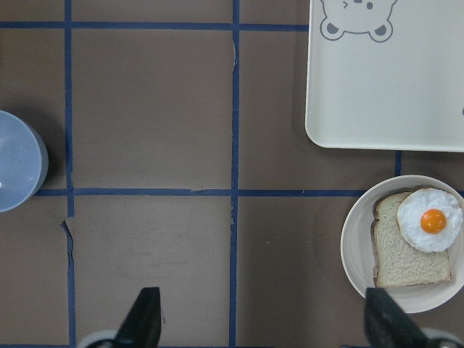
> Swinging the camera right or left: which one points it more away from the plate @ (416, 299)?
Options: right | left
left
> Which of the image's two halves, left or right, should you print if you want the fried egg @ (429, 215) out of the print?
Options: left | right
left
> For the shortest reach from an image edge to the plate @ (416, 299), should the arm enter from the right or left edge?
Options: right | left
right
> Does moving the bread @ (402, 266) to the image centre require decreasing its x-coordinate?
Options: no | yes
yes
